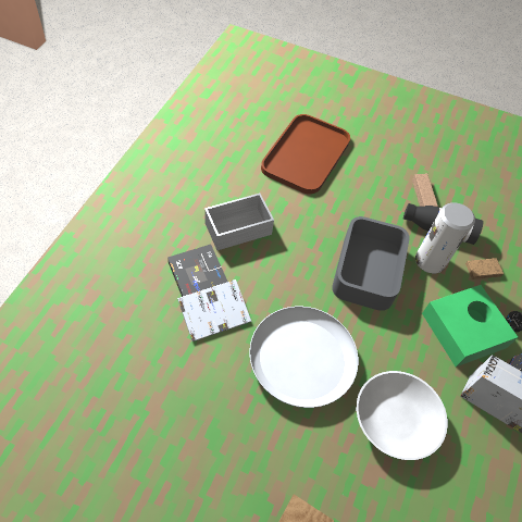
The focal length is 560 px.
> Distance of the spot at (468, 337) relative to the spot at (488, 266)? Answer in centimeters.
17.1 centimetres
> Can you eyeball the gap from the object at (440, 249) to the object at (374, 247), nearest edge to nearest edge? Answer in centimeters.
2.3 centimetres
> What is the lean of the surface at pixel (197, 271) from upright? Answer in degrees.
90°
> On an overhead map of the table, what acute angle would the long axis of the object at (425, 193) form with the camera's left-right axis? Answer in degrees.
85°
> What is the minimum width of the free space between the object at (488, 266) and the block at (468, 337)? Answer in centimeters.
3.5 centimetres
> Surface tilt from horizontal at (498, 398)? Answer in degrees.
90°
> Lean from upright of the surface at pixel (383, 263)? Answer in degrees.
90°
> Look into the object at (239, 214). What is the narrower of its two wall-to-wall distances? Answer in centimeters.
5.7 centimetres
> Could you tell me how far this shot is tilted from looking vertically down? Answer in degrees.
33°
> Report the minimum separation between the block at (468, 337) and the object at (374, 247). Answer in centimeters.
4.9 centimetres
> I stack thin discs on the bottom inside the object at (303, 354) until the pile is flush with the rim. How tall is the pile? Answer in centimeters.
1.8 centimetres
